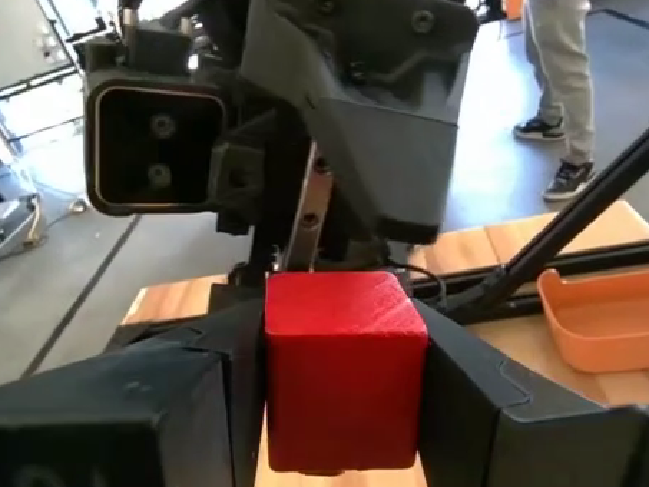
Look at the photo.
**Question:** Based on this photo, what's the distance between the surface at (563, 85) and the surface at (185, 269) in m? Tell me briefly.
**Answer:** Around 2.02 m, point to point.

**Question:** Depth-wise, the surface at (52, 149) or the surface at (560, 257): which comes first? Tell me briefly.
**Answer:** The surface at (560, 257), I think.

**Question:** More than 0.8 m between the camera and the surface at (636, 393)? True or false?
**Answer:** false

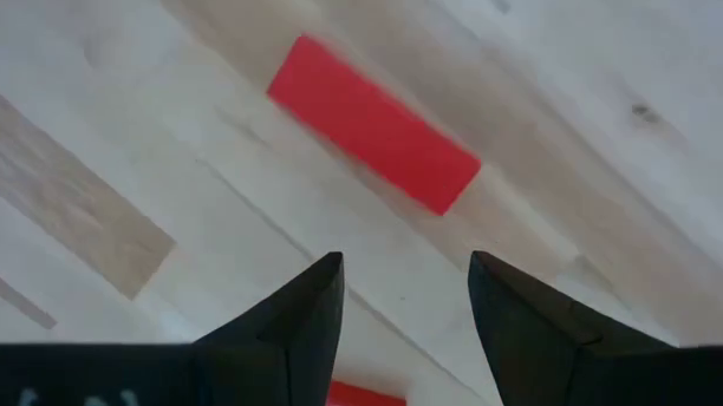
**Question:** Based on this photo, what's the distance between the surface at (601, 63) and the surface at (145, 100) in m? Tell me briefly.
**Answer:** Around 0.20 m, point to point.

**Question:** Depth-wise, the surface at (366, 82) or the surface at (117, 139): which comes first? Tell me briefly.
**Answer:** The surface at (366, 82), I think.

**Question:** More than 0.35 m between the camera and the surface at (141, 283)? True or false?
**Answer:** false

